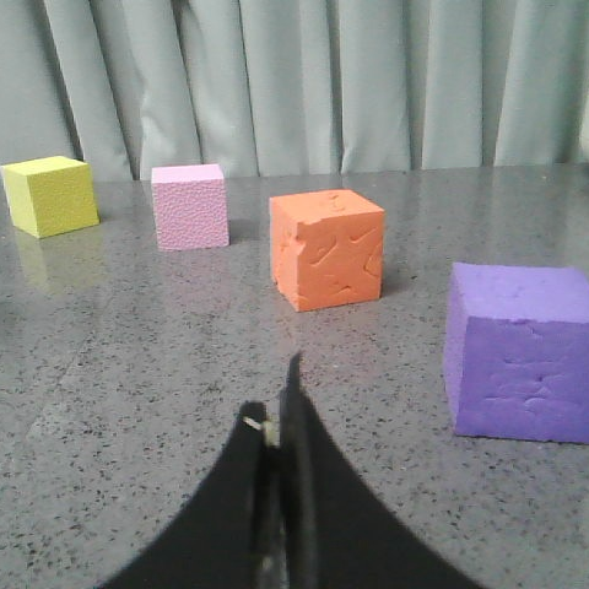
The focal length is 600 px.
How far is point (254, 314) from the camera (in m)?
0.391
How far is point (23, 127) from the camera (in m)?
0.736
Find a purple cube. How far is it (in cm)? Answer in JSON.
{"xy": [530, 344], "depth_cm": 24.6}
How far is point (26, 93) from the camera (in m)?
0.719
